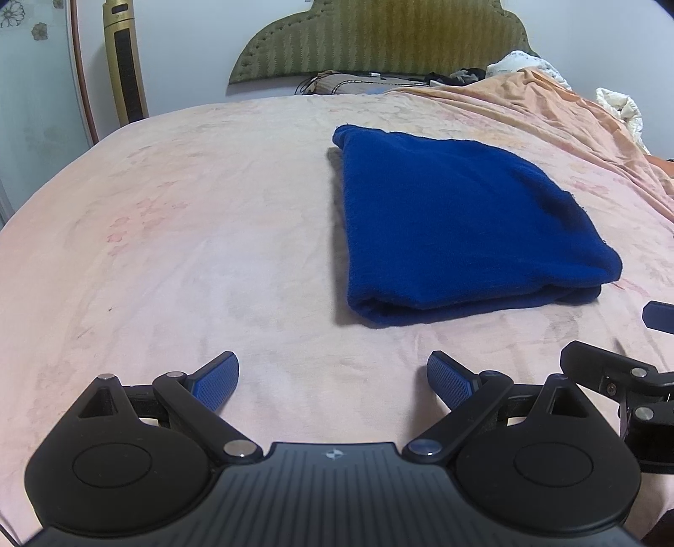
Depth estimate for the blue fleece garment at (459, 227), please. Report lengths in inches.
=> about 7.7 inches
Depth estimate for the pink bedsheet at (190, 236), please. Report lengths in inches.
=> about 9.2 inches
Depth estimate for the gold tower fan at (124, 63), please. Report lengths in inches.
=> about 32.5 inches
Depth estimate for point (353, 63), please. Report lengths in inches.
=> about 51.2 inches
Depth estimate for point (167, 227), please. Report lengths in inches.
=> about 9.7 inches
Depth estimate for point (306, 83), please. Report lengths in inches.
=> about 51.2 inches
